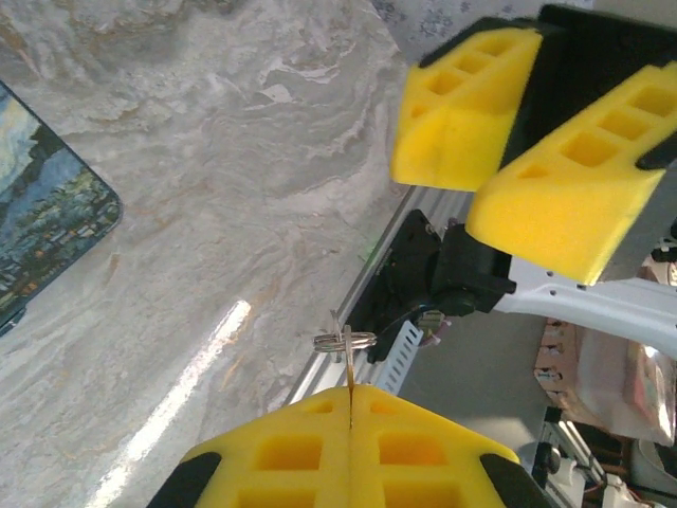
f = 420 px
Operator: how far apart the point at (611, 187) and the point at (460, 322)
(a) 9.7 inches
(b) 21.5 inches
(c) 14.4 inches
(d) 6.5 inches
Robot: b
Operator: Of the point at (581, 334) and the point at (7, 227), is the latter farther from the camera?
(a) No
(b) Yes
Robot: a
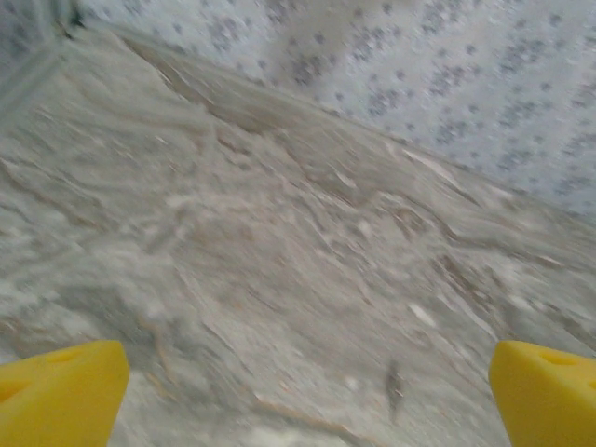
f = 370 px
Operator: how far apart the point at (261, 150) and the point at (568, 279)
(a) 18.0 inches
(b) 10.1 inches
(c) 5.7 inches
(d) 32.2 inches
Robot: a
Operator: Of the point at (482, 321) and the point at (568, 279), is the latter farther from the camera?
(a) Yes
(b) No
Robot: a
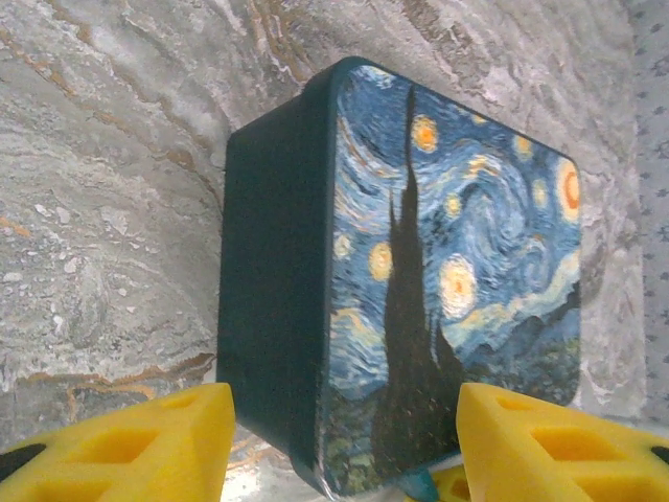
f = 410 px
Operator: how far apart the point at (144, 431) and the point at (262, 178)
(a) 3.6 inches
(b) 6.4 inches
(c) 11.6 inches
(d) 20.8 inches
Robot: a
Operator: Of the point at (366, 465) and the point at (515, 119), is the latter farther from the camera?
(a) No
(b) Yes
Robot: b
